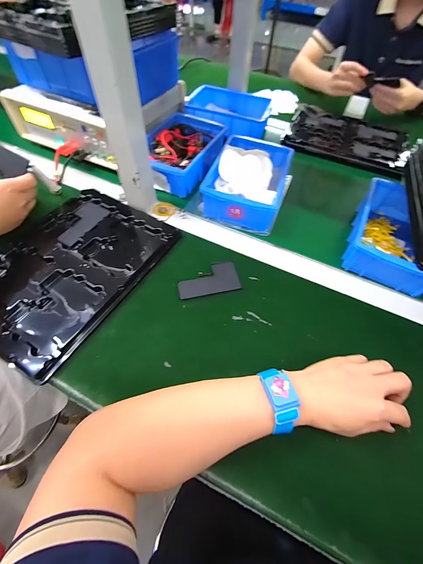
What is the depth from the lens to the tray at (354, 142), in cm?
63.9
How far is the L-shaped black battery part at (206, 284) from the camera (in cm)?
39.8
